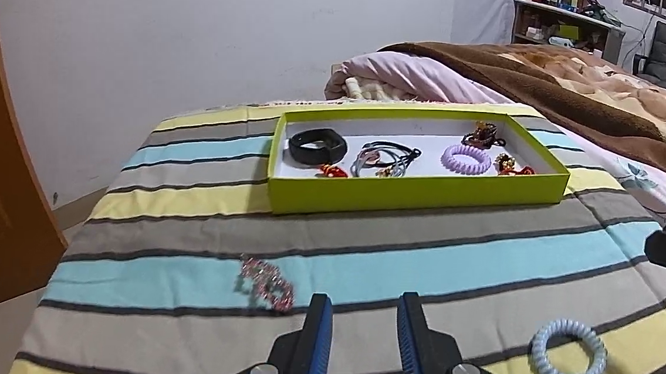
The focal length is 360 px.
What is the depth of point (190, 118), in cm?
46.3
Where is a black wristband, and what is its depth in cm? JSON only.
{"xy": [333, 148], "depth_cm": 35.0}
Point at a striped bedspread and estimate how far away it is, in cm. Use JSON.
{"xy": [144, 303], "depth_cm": 20.7}
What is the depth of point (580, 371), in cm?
17.7
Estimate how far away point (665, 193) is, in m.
0.437
